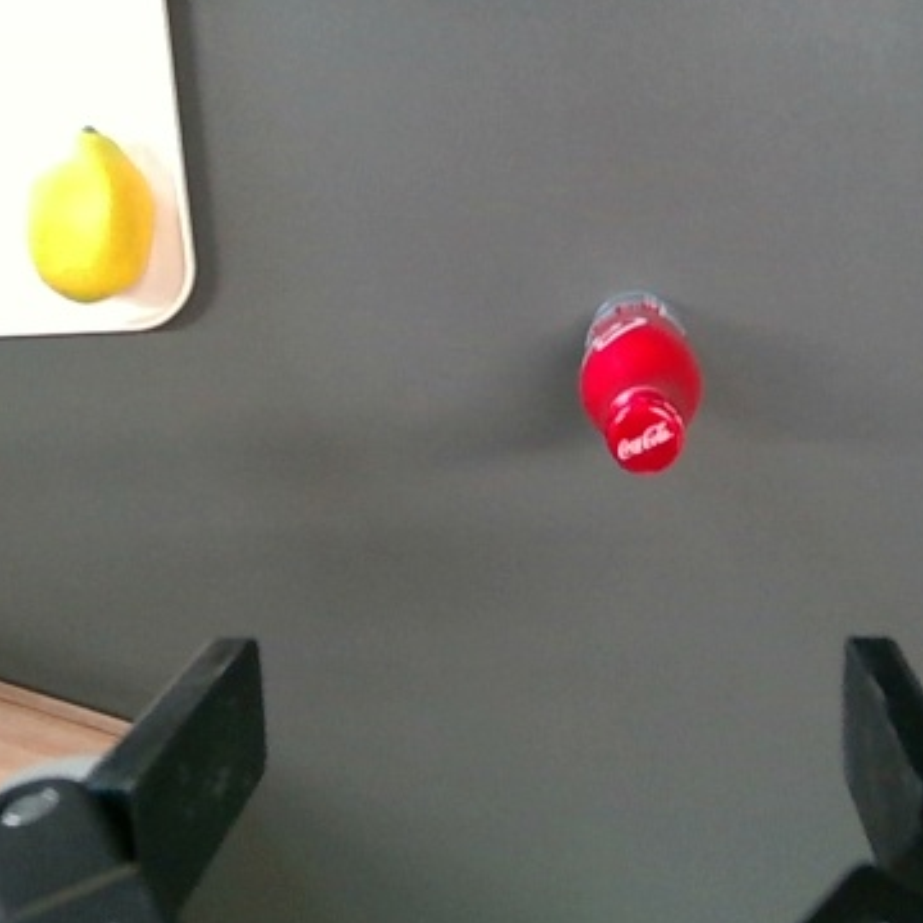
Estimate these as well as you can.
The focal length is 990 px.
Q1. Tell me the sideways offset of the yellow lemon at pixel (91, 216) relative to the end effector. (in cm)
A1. left 23.9

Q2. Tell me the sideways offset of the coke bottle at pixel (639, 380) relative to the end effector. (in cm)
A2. right 2.2

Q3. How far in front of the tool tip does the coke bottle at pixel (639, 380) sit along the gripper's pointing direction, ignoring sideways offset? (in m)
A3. 0.217

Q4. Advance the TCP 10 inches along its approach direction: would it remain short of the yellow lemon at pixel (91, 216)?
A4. yep

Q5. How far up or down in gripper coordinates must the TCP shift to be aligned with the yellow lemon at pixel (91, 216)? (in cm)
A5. up 6.0

